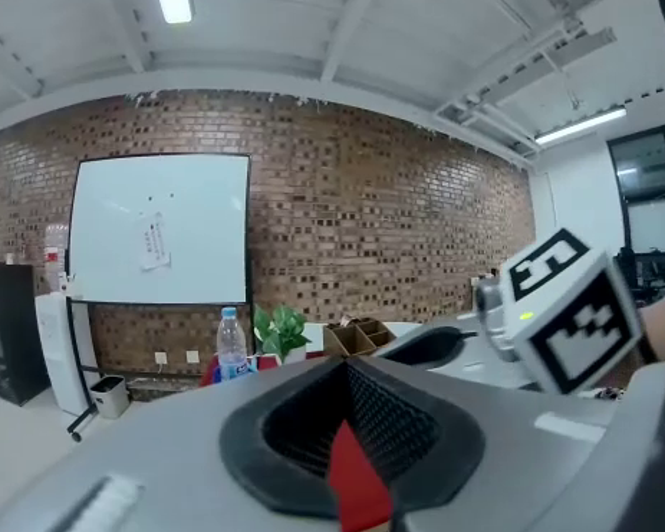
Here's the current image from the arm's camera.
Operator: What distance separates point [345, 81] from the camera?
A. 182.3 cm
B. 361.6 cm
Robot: A.
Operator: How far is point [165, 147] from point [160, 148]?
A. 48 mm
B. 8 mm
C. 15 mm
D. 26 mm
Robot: A.
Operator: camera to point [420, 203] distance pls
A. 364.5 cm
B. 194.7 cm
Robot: B.
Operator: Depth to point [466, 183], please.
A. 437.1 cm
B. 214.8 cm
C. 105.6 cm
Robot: B.
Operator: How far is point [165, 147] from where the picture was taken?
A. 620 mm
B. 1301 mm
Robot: B.
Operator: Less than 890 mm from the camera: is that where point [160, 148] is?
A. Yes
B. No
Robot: B.
